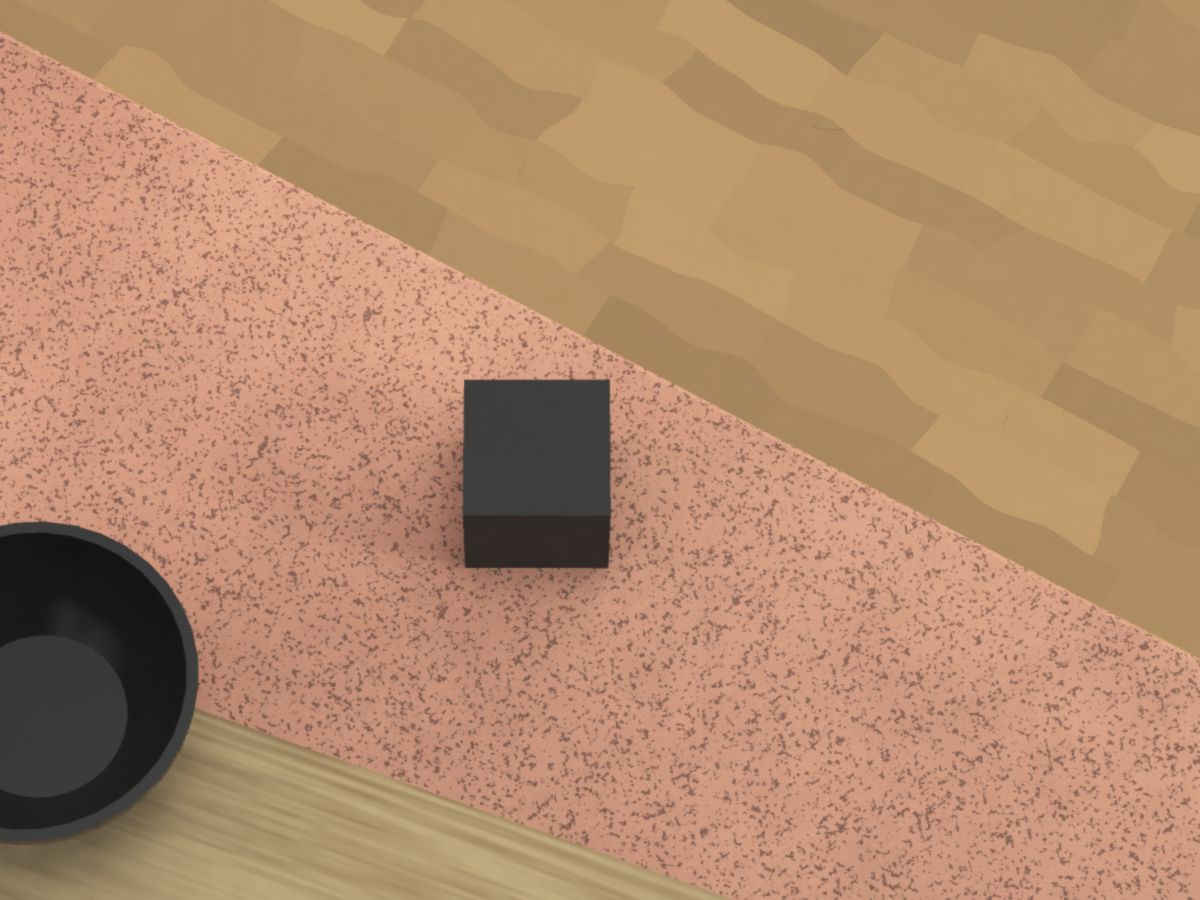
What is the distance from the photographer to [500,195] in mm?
2084

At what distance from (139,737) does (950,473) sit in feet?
3.332

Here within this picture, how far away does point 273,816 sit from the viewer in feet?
3.473

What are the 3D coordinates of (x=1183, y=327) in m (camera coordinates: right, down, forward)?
(0.290, -0.061, 2.062)

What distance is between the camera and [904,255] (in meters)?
2.075

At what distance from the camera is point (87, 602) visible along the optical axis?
106.8 cm

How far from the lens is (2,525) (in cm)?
105.3

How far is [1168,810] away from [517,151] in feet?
3.528

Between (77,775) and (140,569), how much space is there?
0.056m

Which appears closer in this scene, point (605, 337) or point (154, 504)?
point (154, 504)

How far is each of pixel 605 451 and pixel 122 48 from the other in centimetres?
110.2

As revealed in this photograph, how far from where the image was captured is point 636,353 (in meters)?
2.052

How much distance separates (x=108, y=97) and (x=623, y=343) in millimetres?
930

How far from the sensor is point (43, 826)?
1.041 m

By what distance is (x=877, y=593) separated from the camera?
1084 mm

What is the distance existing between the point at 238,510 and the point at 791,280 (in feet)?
3.285

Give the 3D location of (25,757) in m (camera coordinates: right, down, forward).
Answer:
(-0.147, 0.078, 1.059)

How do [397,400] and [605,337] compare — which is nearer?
[397,400]

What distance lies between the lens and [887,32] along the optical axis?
6.963 ft

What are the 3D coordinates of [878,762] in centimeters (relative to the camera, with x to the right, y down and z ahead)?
(7.2, 8.0, 106.7)
